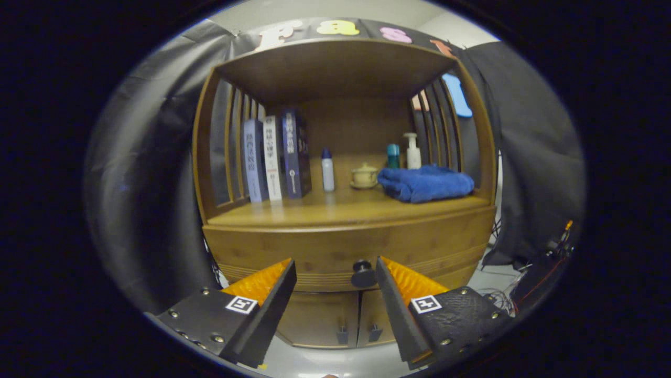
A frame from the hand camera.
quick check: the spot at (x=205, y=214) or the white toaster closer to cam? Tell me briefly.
No white toaster in view, so I can't say.
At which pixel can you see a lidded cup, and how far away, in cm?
(x=365, y=176), 46.7cm
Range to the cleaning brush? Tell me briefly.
This photo doesn't show any cleaning brush.
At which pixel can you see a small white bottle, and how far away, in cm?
(x=328, y=168), 47.5cm
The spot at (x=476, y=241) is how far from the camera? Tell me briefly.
Somewhere near 24.3cm.
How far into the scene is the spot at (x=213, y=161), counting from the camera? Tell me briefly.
The camera is 53.1cm from the spot at (x=213, y=161).
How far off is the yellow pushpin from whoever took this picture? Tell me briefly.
There isn't a yellow pushpin in this view.
